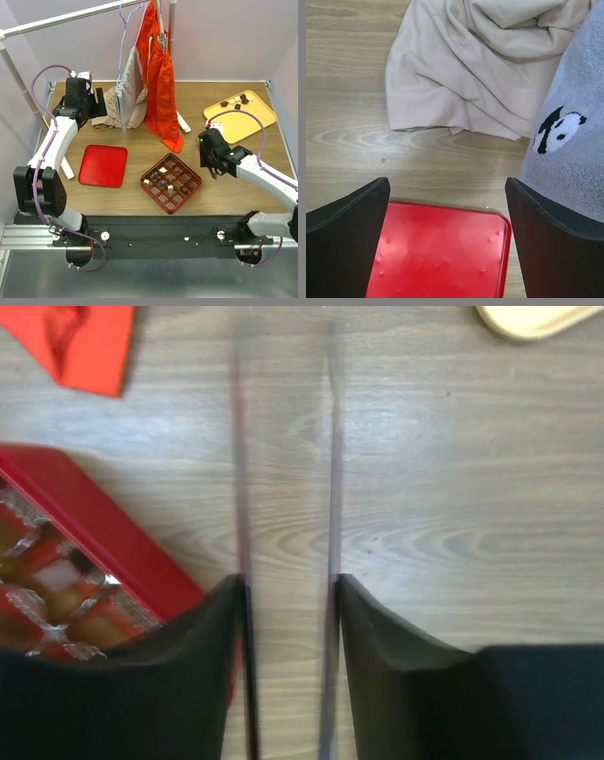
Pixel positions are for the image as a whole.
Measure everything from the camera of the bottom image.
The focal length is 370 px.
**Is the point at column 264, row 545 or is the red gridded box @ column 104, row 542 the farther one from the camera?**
It's the point at column 264, row 545.

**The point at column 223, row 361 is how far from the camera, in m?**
0.212 meters or so.

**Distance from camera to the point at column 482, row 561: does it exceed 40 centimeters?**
no

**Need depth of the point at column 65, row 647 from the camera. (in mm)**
It's roughly 223 millimeters from the lens.

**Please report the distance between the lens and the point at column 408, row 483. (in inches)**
About 9.2 inches.

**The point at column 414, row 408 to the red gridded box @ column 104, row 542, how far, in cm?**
Looks like 18.8 centimeters.

